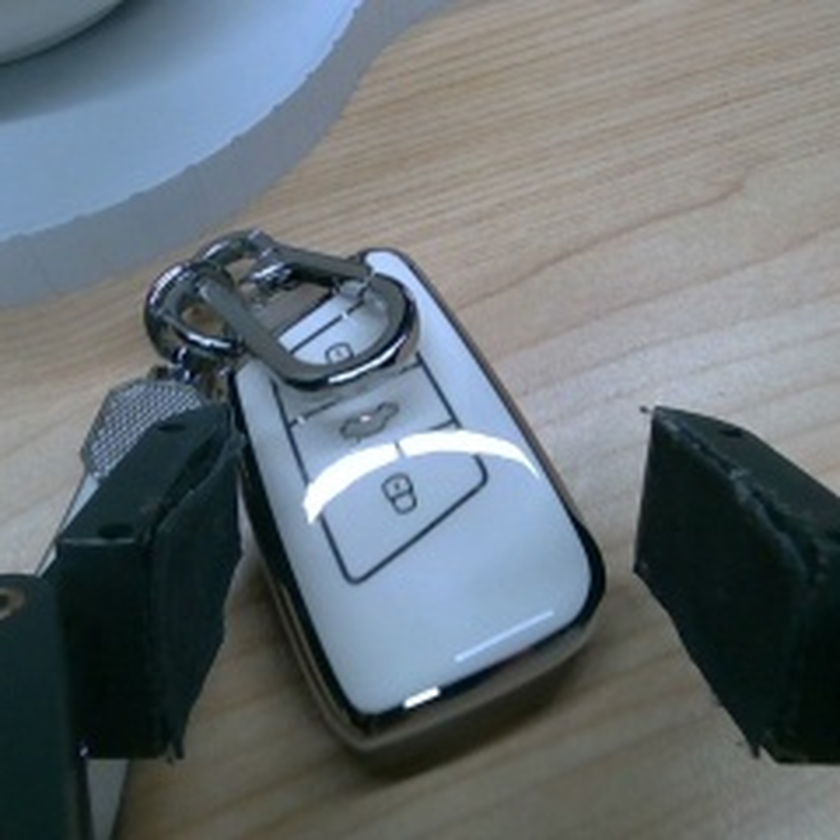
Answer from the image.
(1) From the camera's view, the space between the chrome carabiner and the white car key located at (x=435, y=568) lies on which side of the white car key located at (x=435, y=568), right or left?
Solution: left
(2) If the robot exchanged the positions of the chrome carabiner and the white car key located at (x=435, y=568), would the chrome carabiner appear on the left or right of the white car key located at (x=435, y=568)?
Solution: right
